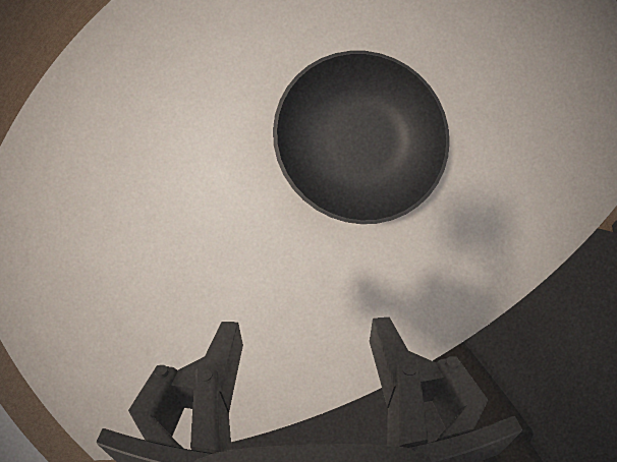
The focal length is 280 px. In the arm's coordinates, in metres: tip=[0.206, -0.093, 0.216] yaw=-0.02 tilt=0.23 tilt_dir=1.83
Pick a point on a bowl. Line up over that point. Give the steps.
Bowl: at (360, 136)
Going straight down, the gripper lands at: (314, 249)
Gap right in the picture ≈ 0.039 m
Gap up in the picture ≈ 0.094 m
Picture right, in the arm's axes = (cos(yaw), sin(yaw)) = (cos(-0.02), sin(-0.02)) = (1.000, -0.020)
Picture up, in the arm's axes = (-sin(yaw), cos(yaw)) = (0.020, 1.000)
Move = gap right × picture right + gap up × picture up = 0.039 × (1.000, -0.020) + 0.094 × (0.020, 1.000) = (0.041, 0.093) m
Target = tip + move = (0.206, -0.093) + (0.041, 0.093) = (0.247, 0.000) m
Length of the move = √(0.041² + 0.093²) = 0.102 m
Lined up already (within 0.02 m)? 0.102 ≥ 0.02, so no
